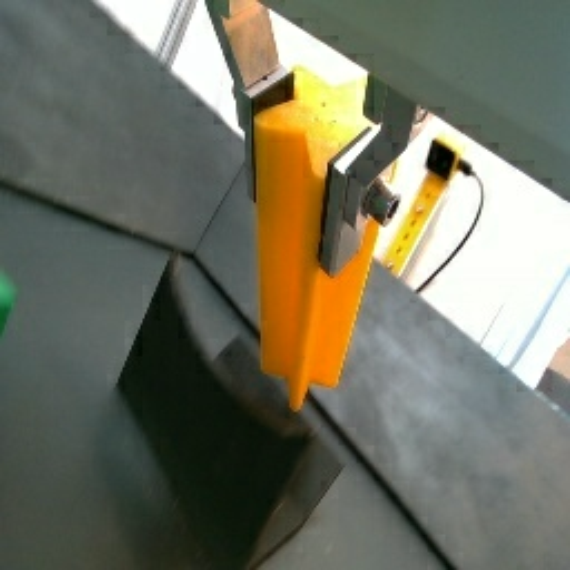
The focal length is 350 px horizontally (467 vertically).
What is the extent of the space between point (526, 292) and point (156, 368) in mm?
494

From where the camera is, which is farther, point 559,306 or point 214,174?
point 214,174

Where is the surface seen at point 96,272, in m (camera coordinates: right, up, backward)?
(-0.165, 0.010, -0.315)

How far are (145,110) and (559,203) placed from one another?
593mm

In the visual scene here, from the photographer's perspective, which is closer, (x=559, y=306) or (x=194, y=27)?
(x=559, y=306)

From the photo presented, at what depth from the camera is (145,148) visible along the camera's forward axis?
45.5 centimetres

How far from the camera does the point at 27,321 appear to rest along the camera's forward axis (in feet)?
0.709

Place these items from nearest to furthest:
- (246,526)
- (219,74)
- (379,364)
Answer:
1. (246,526)
2. (379,364)
3. (219,74)

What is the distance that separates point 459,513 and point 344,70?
2.105ft

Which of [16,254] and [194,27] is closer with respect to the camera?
[16,254]

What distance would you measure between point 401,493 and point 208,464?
240mm

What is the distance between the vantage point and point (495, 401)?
397 mm

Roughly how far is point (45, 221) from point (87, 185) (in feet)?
0.227

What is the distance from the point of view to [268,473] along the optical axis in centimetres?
16.3

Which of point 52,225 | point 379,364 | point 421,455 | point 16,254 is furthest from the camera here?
point 379,364

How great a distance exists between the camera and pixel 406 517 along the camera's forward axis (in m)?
0.336

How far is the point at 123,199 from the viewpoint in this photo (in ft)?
1.377

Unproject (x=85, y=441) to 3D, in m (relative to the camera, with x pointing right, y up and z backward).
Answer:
(-0.100, -0.060, -0.179)

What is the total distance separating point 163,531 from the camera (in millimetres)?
169

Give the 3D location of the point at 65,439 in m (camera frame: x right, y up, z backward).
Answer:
(-0.106, -0.057, -0.172)

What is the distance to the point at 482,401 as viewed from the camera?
0.396 m

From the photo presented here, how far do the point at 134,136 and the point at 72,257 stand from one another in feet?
0.595

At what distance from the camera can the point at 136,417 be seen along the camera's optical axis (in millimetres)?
212
